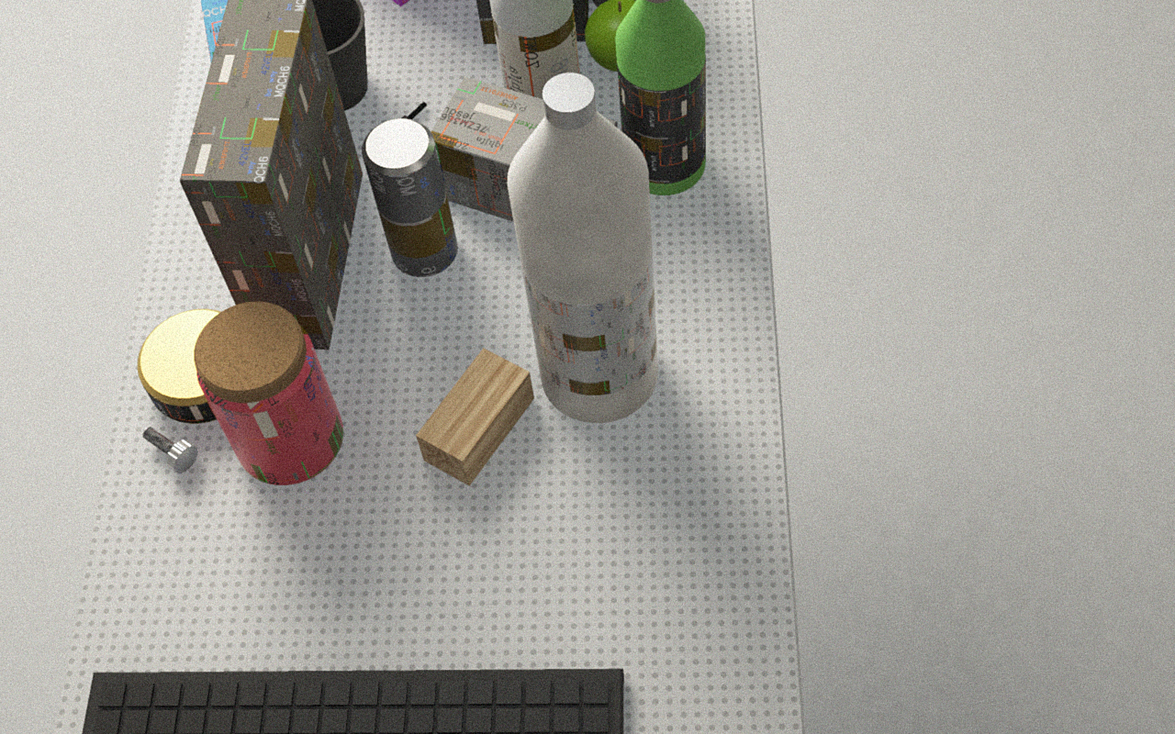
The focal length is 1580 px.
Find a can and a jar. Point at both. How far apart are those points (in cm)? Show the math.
Can: at (410, 196), depth ≈ 114.4 cm
Jar: at (268, 393), depth ≈ 104.0 cm
Offset across the image ≈ 16.3 cm
Depth offset = 114.4 - 104.0 = 10.4 cm
Straight-line distance = sqrt(offset across the image^2 + depth offset^2) = sqrt(16.3^2 + 10.4^2) = 19.3 cm
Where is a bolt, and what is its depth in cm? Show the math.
Pixel: (175, 452)
Edge pixels: (145, 430), (192, 464)
Apparent size = sqrt((192 - 145)^2 + (464 - 430)^2) = 58 px
True size ≈ 4.4 cm
Depth = focal length * true size / apparent size = 1580 * 4.4 / 58 = 119.9 cm
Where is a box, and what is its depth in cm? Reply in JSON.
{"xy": [274, 163], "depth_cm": 104.8}
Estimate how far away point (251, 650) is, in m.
1.08
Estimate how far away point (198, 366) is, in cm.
104.6
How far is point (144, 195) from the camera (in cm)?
226.5
